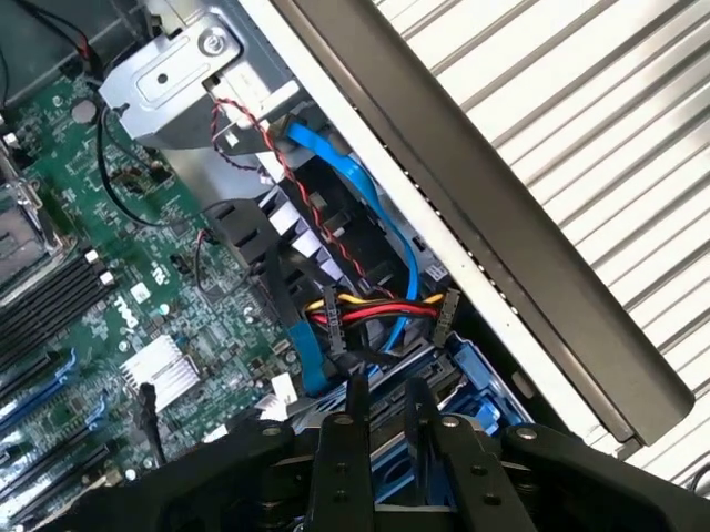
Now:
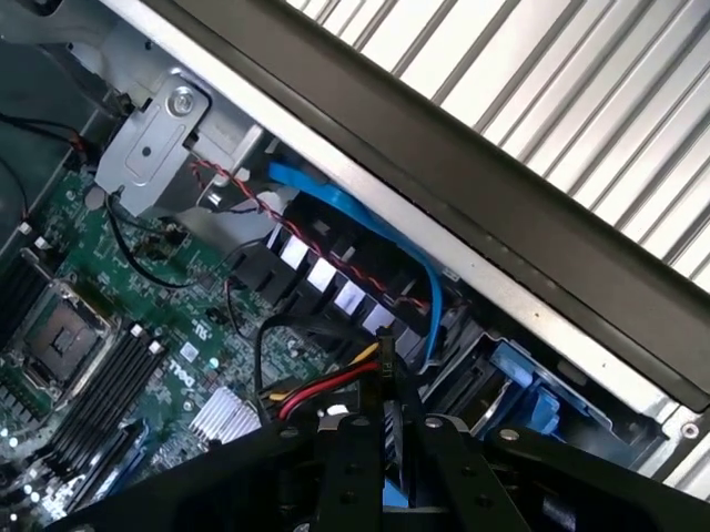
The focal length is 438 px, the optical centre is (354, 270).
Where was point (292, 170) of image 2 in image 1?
[315, 134]
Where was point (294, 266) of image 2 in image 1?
[280, 231]
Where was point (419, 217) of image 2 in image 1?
[426, 210]
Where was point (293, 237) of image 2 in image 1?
[287, 203]
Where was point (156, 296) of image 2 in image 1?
[122, 228]
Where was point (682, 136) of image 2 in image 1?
[646, 218]
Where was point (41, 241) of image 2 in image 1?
[12, 137]
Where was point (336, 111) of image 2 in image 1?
[376, 91]
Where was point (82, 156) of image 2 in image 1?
[85, 65]
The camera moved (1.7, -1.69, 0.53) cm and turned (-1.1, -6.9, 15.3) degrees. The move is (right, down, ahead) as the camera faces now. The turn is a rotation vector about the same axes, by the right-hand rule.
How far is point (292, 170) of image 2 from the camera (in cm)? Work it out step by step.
Same point in image 1: (315, 134)
Lens distortion: small
With the camera's turn undone = (315, 134) rotated by (1.1, 6.9, -15.3) degrees = (332, 134)
Shift in x = 332 - 292 = 40 px
Pixels from centre = 332 - 354 = -22 px
Depth = (focal length · move right - pixels from centre · move ahead) / shift = (438 · 1.7 - (-22) · 0.53) / 40 = (744.6 - (-11.66)) / 40 = 756.26 / 40 = 18.9 cm
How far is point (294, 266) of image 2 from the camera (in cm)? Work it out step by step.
Same point in image 1: (280, 231)
Lens distortion: small
With the camera's turn undone = (280, 231) rotated by (1.1, 6.9, -15.3) degrees = (324, 237)
Shift in x = 324 - 294 = 30 px
Pixels from centre = 324 - 354 = -30 px
Depth = (focal length · move right - pixels from centre · move ahead) / shift = (438 · 1.7 - (-30) · 0.53) / 30 = (744.6 - (-15.9)) / 30 = 760.5 / 30 = 25.4 cm
